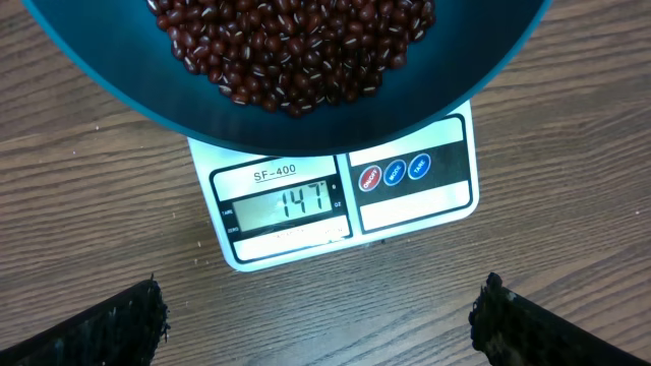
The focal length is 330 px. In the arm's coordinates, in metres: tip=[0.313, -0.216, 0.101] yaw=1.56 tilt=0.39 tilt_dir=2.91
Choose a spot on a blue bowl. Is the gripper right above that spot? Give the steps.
Blue bowl: pixel (103, 31)
Going straight down, the gripper lands at: (310, 230)
Error right in the picture: about -0.071 m
Error up in the picture: about 0.082 m
Picture right, in the arm's axes = (cos(yaw), sin(yaw)) = (cos(1.56), sin(1.56)) = (0.011, 1.000)
Picture up, in the arm's axes = (-sin(yaw), cos(yaw)) = (-1.000, 0.011)
Move = error right * picture right + error up * picture up = -0.071 * (0.011, 1.000) + 0.082 * (-1.000, 0.011) = (-0.083, -0.070) m
Goal = tip + move = (0.313, -0.216) + (-0.083, -0.070) = (0.230, -0.286) m
Length of the move = sqrt((-0.083)^2 + (-0.070)^2) = 0.109 m
Lined up (within 0.02 m)? 0.109 >= 0.02, so no
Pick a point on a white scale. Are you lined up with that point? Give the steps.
White scale: pixel (299, 207)
Going straight down, the gripper lands at: (310, 230)
Error right in the picture: about -0.006 m
Error up in the picture: about 0.013 m
Picture right, in the arm's axes = (cos(yaw), sin(yaw)) = (cos(1.56), sin(1.56)) = (0.011, 1.000)
Picture up, in the arm's axes = (-sin(yaw), cos(yaw)) = (-1.000, 0.011)
Move = error right * picture right + error up * picture up = -0.006 * (0.011, 1.000) + 0.013 * (-1.000, 0.011) = (-0.013, -0.006) m
Goal = tip + move = (0.313, -0.216) + (-0.013, -0.006) = (0.300, -0.222) m
Length of the move = sqrt((-0.013)^2 + (-0.006)^2) = 0.014 m
Lined up (within 0.02 m)? 0.014 < 0.02, so yes
